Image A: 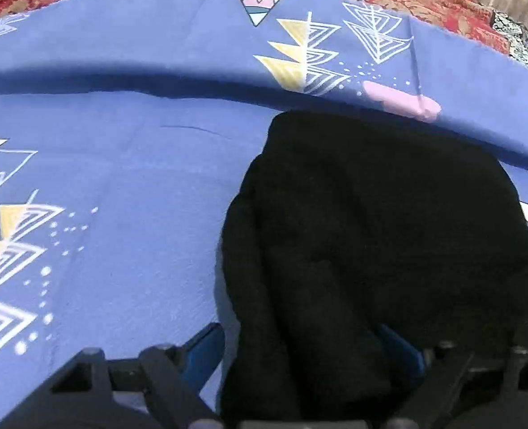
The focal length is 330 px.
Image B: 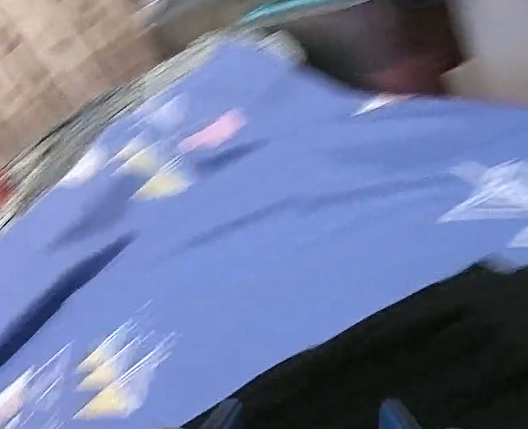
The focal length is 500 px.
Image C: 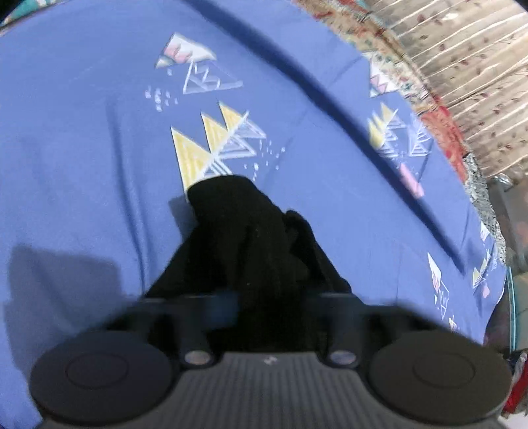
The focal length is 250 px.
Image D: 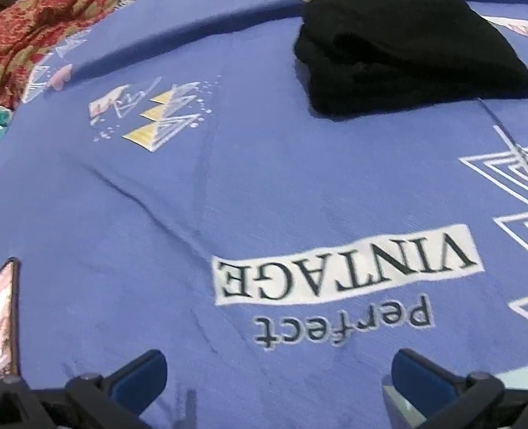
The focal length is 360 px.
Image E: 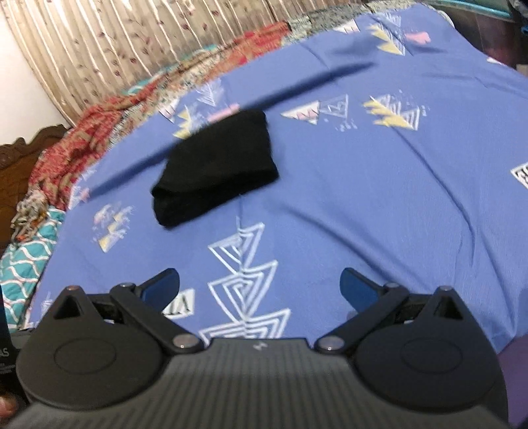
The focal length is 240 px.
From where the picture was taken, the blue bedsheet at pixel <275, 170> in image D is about 10.8 in away.
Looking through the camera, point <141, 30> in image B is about 55.4 in away.
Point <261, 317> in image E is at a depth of 8.6 in.
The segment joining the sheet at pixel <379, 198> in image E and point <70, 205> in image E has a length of 38.7 in.
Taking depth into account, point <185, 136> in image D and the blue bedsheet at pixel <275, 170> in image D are 4.4 in apart.
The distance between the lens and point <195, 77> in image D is 16.8 in.
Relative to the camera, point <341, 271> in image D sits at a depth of 8.1 in.
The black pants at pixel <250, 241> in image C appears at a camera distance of 5.7 in.
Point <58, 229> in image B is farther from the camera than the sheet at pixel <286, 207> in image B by 8.9 in.
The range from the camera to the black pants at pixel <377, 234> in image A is 5.8 in.
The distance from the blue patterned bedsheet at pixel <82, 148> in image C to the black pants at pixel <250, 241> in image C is 5.9 in.
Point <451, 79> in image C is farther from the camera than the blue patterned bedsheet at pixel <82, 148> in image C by 23.9 in.
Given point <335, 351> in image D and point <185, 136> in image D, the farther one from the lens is point <185, 136> in image D.
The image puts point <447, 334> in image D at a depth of 6.3 in.
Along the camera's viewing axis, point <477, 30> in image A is 14.0 in out.
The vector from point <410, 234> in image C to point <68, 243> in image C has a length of 19.1 in.
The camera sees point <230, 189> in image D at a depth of 10.7 in.
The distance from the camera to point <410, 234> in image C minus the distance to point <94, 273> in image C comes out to 10.9 in.
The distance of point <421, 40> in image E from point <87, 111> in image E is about 58.5 in.
